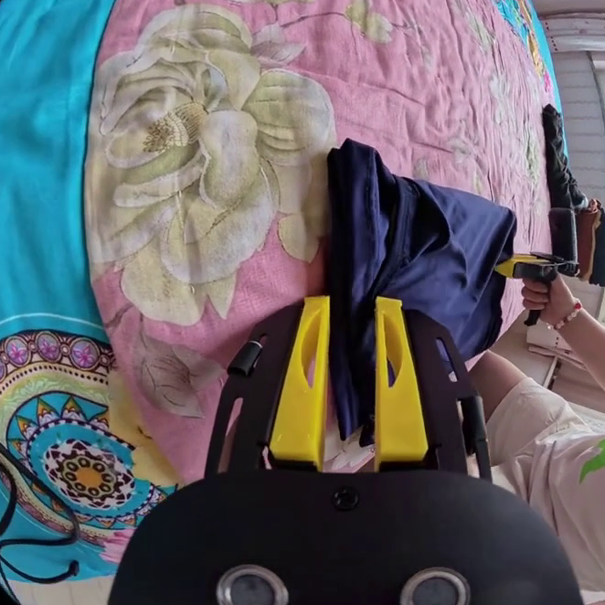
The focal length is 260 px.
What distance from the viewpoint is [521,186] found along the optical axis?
38.9 centimetres

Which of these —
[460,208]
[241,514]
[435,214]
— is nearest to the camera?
[241,514]

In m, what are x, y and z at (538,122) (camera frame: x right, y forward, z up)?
(0.666, 0.419, 0.551)

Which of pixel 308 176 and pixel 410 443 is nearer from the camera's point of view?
pixel 410 443

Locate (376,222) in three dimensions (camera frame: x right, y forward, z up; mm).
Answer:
(45, 153, 51)

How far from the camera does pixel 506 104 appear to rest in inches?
11.95

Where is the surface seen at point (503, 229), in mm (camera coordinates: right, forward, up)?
(254, 255, 96)

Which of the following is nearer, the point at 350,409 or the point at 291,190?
the point at 291,190

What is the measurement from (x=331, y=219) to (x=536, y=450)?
630 millimetres

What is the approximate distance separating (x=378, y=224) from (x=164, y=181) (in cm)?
12.8

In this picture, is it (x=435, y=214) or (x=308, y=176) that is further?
(x=435, y=214)

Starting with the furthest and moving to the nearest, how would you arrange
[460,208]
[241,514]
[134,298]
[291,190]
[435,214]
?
[460,208], [435,214], [291,190], [134,298], [241,514]

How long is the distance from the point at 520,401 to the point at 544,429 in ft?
0.340

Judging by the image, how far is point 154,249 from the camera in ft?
0.384

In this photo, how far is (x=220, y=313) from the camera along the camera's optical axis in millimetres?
135

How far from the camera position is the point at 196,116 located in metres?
0.116

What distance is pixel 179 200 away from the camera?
0.393ft

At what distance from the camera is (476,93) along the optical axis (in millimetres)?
232

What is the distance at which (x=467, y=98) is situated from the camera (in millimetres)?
224

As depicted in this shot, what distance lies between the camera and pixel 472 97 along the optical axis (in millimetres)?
228

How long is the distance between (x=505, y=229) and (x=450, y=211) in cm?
13.6

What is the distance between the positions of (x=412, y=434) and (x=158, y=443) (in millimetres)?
149

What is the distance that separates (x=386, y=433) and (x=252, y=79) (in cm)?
19.2
